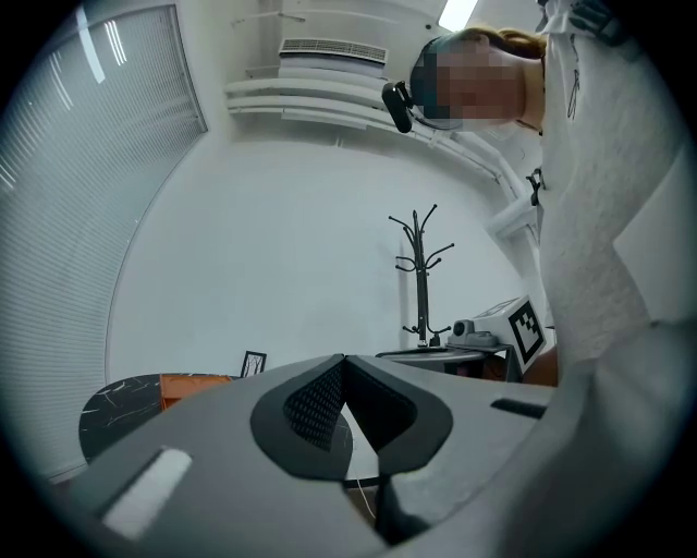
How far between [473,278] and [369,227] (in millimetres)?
962

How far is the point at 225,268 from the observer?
869mm

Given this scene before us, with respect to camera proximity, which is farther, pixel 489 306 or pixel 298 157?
pixel 298 157

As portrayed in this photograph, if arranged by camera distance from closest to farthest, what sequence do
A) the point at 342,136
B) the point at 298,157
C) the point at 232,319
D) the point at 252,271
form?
the point at 232,319
the point at 252,271
the point at 298,157
the point at 342,136

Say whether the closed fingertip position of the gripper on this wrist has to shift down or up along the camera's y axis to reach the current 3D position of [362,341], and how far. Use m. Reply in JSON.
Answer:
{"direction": "down", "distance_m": 0.315}

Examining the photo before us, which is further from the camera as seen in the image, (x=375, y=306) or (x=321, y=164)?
(x=321, y=164)

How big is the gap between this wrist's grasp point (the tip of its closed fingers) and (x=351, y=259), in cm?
92.9

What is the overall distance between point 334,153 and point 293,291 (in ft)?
4.40

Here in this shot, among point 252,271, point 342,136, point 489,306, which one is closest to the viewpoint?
point 252,271

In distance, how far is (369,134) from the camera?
1567mm

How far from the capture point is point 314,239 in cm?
102.4

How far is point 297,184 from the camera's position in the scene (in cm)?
114.7

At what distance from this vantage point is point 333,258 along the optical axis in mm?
1007

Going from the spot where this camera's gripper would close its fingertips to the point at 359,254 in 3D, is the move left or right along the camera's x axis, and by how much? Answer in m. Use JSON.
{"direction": "right", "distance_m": 0.071}

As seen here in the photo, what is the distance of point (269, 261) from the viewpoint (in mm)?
933

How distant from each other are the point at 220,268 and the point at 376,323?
1.00 meters

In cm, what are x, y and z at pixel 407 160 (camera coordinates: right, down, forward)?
(65.2, -125.6, 151.1)

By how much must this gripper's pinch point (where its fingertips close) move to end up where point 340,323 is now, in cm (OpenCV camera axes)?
(-4.9, 20.9, 78.7)

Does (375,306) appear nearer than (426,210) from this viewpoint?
Yes

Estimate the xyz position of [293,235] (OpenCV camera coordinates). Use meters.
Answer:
(-0.347, -0.259, 1.008)

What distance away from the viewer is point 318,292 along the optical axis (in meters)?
0.93

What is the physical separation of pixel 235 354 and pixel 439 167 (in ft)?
8.47

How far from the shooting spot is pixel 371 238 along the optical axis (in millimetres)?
1102

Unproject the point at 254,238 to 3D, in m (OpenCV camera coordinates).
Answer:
(-0.599, -0.245, 0.959)

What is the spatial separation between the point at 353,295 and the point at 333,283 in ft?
0.44

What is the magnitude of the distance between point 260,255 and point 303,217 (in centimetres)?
38.0

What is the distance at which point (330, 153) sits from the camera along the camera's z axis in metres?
1.33
